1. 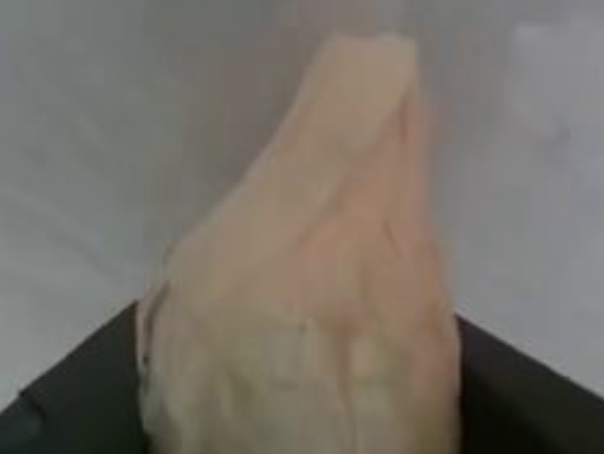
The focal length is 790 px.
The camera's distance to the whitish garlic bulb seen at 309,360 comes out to 8.1 cm.
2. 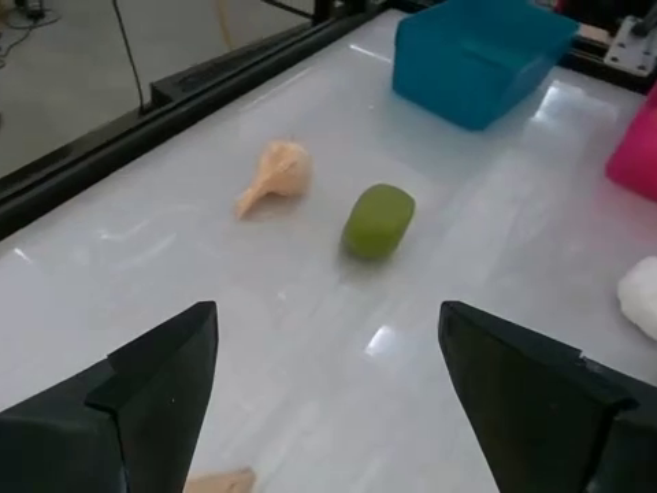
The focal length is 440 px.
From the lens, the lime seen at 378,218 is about 29.6 cm away.
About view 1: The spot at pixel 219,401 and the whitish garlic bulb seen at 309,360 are 1.0 cm apart.
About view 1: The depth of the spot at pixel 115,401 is 7.4 cm.
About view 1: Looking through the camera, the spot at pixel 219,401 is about 8.0 cm away.
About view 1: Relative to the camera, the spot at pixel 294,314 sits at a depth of 8.1 cm.
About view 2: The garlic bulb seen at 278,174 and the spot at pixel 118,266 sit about 12.8 cm from each other.
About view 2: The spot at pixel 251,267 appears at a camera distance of 29.7 cm.
